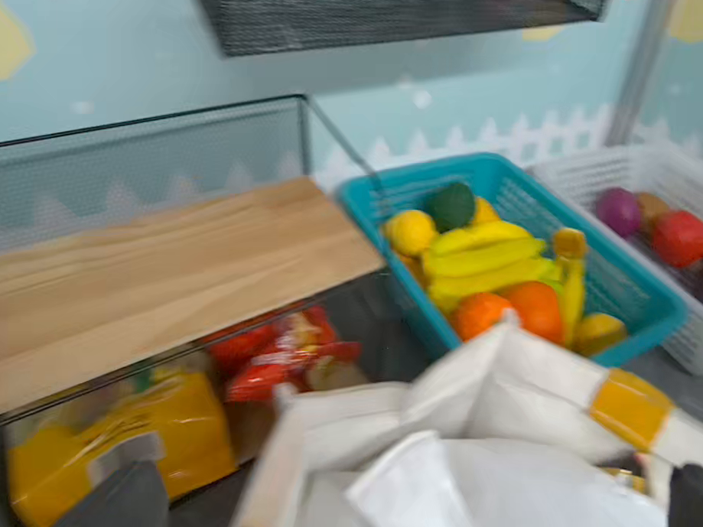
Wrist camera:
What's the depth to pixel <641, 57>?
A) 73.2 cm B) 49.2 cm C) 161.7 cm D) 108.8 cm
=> A
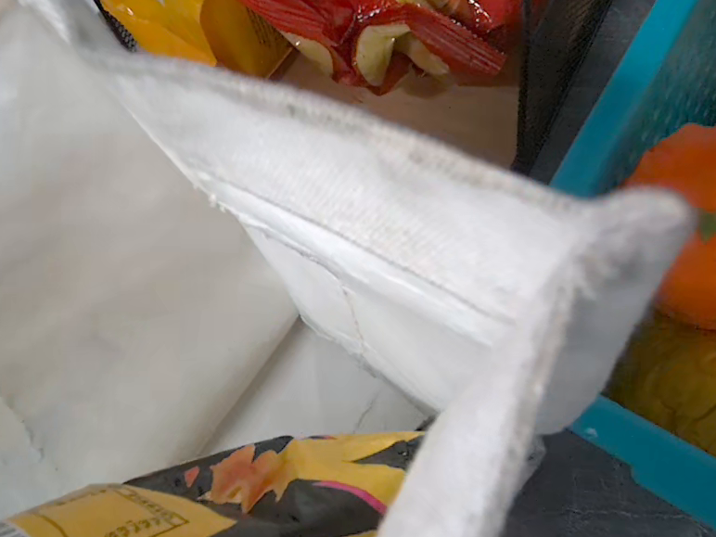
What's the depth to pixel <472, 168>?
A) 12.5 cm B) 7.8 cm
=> B
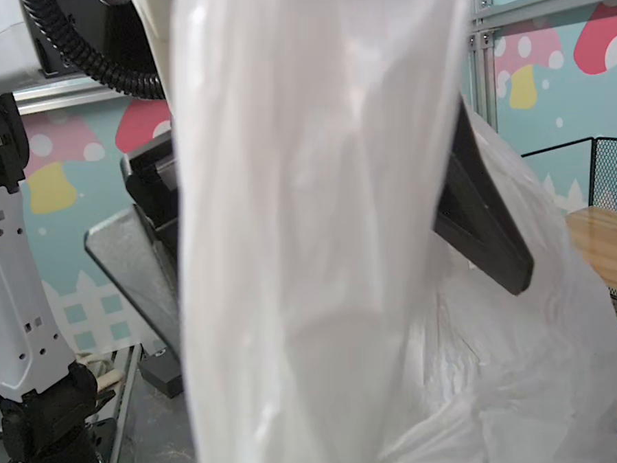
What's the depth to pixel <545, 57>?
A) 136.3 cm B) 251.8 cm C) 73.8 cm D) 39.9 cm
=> C
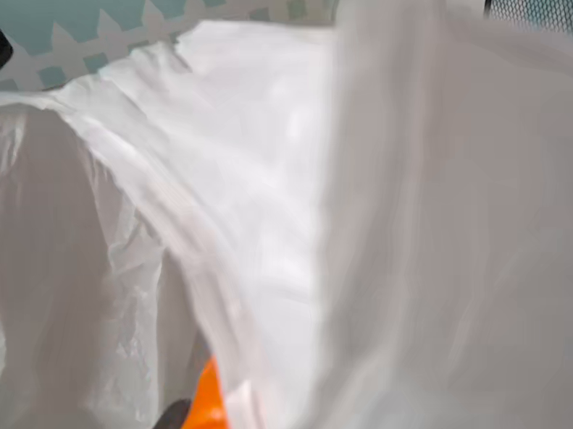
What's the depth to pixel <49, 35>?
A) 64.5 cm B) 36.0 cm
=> A
